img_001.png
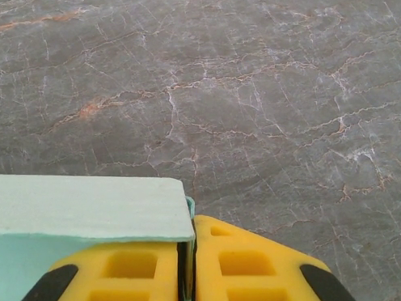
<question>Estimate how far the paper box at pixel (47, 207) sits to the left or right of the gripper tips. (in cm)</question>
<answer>4.2 left</answer>
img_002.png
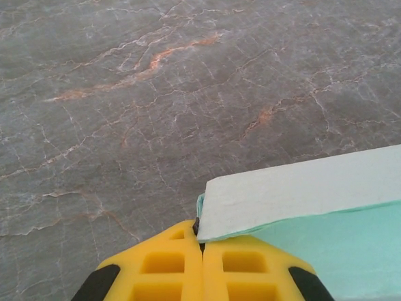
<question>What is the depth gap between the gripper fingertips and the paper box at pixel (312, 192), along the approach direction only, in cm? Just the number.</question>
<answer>0.9</answer>
